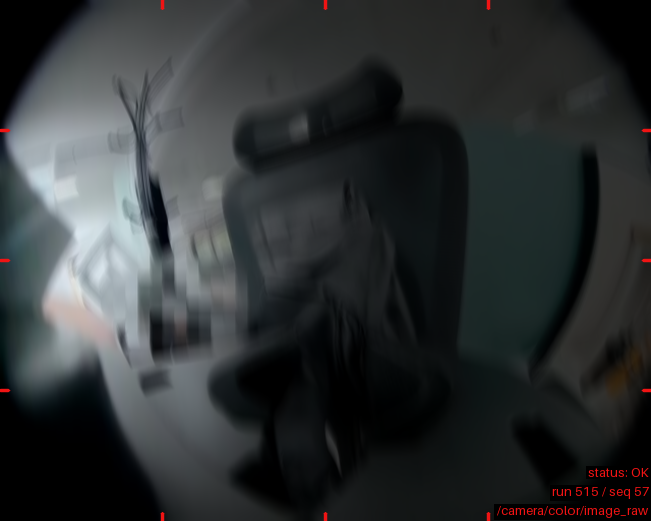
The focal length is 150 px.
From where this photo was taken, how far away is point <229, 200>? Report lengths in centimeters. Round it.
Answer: Roughly 33 cm.
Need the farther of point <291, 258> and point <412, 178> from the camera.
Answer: Point <412, 178>.
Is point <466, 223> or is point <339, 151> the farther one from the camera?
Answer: Point <339, 151>.
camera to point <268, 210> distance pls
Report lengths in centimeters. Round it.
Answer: Roughly 30 cm.
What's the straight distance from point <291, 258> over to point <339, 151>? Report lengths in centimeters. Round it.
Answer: Roughly 22 cm.
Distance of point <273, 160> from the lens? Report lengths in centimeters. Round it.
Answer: Roughly 29 cm.
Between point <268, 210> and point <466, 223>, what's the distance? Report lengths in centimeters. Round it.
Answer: Roughly 36 cm.
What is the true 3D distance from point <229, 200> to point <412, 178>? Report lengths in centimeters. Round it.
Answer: Roughly 40 cm.
